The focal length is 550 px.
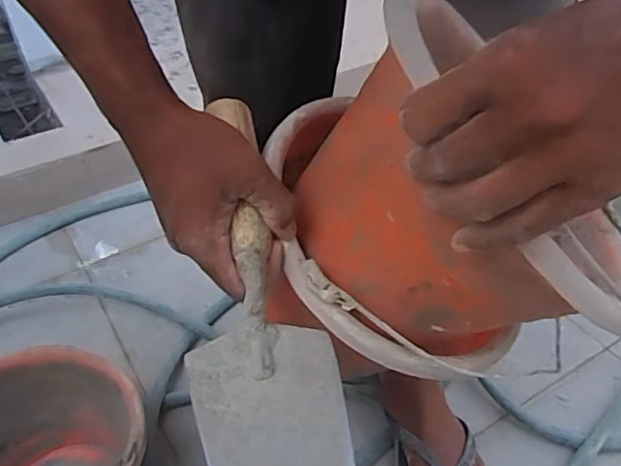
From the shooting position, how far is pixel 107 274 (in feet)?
2.905

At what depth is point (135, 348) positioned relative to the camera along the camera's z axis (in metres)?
0.775

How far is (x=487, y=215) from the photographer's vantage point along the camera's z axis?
9.23 inches

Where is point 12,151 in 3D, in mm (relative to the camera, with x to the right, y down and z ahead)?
(-564, -150, 1045)

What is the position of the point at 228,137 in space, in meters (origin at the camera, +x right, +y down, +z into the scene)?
(-0.047, -0.054, 0.319)

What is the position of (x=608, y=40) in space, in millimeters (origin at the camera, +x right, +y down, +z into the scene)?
(102, -65, 195)

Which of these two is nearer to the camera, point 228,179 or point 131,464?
point 228,179

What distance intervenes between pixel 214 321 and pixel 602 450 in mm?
536

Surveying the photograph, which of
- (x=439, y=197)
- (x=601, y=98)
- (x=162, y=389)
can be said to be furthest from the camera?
(x=162, y=389)

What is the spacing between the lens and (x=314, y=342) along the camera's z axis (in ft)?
1.132

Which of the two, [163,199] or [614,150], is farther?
[163,199]

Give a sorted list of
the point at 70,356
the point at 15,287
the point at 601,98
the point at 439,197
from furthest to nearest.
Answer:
the point at 15,287 > the point at 70,356 > the point at 439,197 > the point at 601,98

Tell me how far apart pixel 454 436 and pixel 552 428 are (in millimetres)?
141

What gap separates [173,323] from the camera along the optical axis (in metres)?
0.788

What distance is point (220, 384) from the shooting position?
31.8cm

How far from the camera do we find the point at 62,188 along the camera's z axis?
3.254 ft

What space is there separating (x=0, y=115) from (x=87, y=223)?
41.5cm

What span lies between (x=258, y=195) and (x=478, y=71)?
0.149 m

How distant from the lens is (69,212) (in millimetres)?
971

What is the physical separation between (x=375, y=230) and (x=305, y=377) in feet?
0.330

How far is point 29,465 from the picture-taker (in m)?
0.629

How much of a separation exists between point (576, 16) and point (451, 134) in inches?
2.27

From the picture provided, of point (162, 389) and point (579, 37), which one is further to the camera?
point (162, 389)
